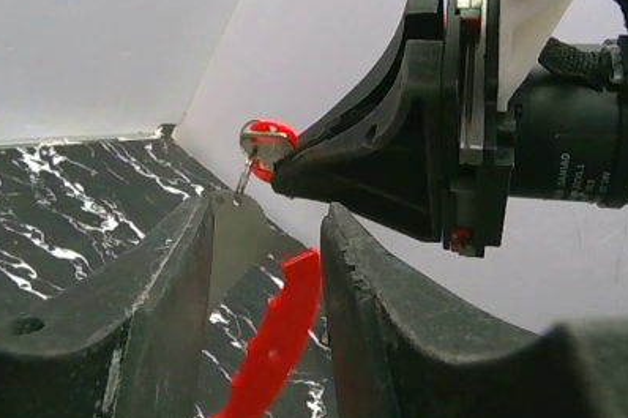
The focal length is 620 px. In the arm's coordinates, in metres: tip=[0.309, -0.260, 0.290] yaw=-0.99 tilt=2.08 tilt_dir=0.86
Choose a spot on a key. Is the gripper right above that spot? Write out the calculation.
Key: pixel (272, 136)
Going straight down, the gripper lands: below the image
Gap right in the image ≈ 0.008 m
Gap up in the image ≈ 0.122 m
Image right, in the arm's axes = (cos(yaw), sin(yaw)) = (cos(-0.99), sin(-0.99)) = (0.549, -0.836)
Image up, in the arm's axes = (-sin(yaw), cos(yaw)) = (0.836, 0.549)
Move = gap right * image right + gap up * image up = 0.008 * (0.549, -0.836) + 0.122 * (0.836, 0.549) = (0.106, 0.060) m
Target = tip + move = (0.309, -0.260) + (0.106, 0.060) = (0.415, -0.200) m
Distance to move = sqrt(0.106^2 + 0.060^2) = 0.122 m
Lined up (within 0.02 m)? 0.122 >= 0.02, so no
